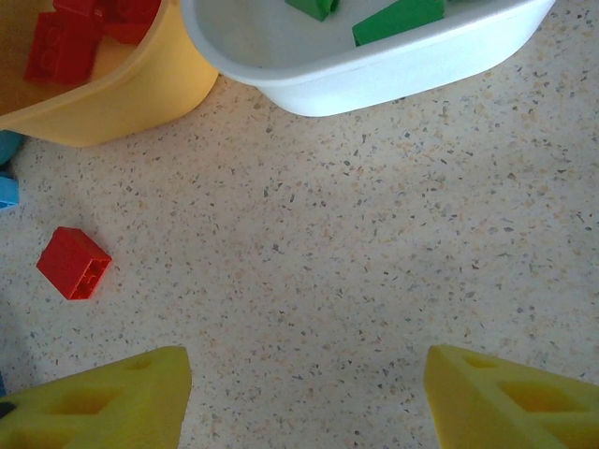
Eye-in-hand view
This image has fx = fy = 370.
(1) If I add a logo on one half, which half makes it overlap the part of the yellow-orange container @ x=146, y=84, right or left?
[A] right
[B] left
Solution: B
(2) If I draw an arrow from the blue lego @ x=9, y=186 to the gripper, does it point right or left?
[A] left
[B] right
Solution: B
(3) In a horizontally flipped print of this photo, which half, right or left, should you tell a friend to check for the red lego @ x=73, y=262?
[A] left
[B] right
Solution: B
